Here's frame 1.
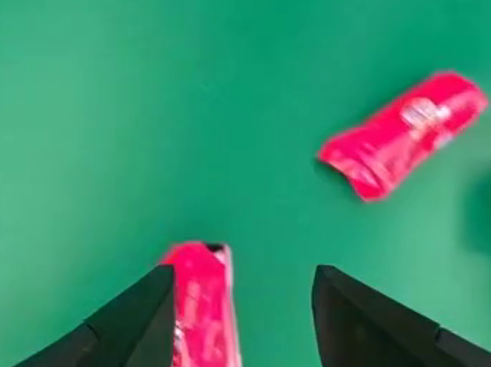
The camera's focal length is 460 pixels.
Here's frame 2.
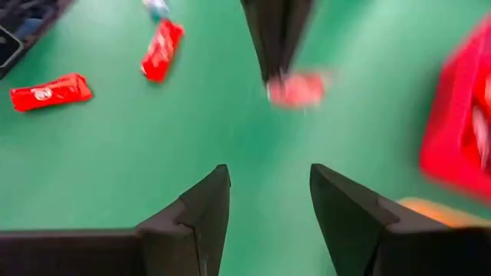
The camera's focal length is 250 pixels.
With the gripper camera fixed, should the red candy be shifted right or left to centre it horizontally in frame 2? right
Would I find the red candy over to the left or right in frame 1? right
